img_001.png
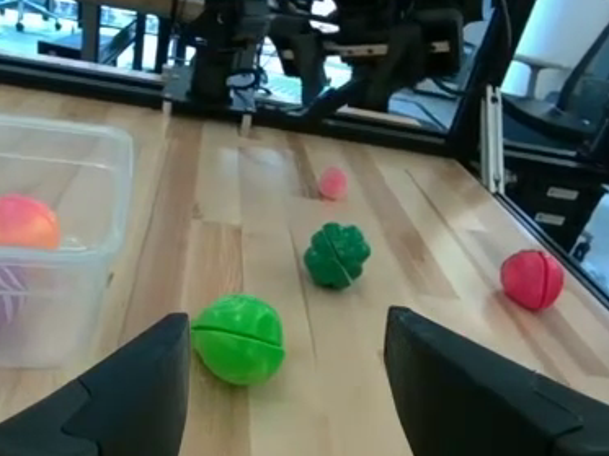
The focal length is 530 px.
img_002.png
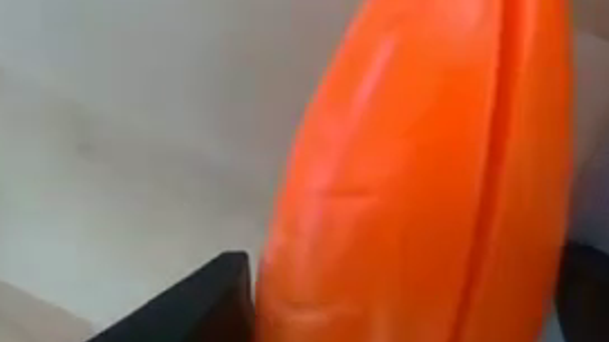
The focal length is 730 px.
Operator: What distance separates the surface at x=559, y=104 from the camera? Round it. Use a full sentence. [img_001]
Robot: In camera coordinates, the surface at x=559, y=104 has a depth of 269cm.
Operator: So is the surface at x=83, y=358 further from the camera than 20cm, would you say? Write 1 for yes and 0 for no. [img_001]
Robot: 1
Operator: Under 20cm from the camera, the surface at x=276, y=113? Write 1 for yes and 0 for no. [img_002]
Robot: 1
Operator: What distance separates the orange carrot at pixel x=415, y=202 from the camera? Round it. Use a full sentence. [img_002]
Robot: By my estimate, the orange carrot at pixel x=415, y=202 is 8cm from the camera.
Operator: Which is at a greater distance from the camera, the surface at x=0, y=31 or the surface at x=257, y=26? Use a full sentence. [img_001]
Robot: When the surface at x=0, y=31 and the surface at x=257, y=26 are compared by camera distance, the farther is the surface at x=0, y=31.
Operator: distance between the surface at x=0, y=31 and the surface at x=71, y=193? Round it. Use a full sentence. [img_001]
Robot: The direct distance between the surface at x=0, y=31 and the surface at x=71, y=193 works out to 350cm.
